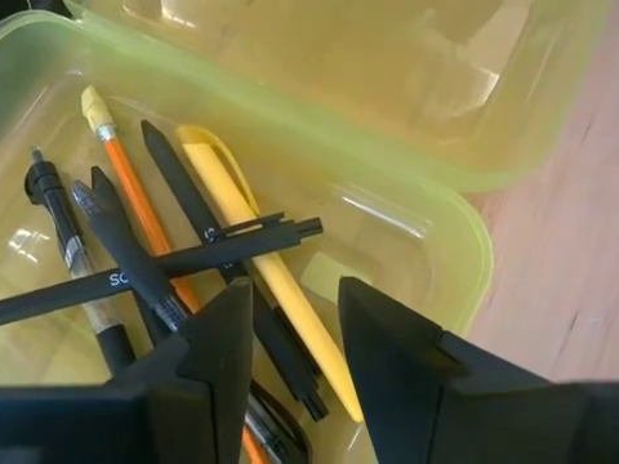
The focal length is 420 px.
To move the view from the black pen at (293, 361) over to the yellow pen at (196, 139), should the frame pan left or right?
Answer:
left
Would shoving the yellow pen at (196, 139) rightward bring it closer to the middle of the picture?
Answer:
yes
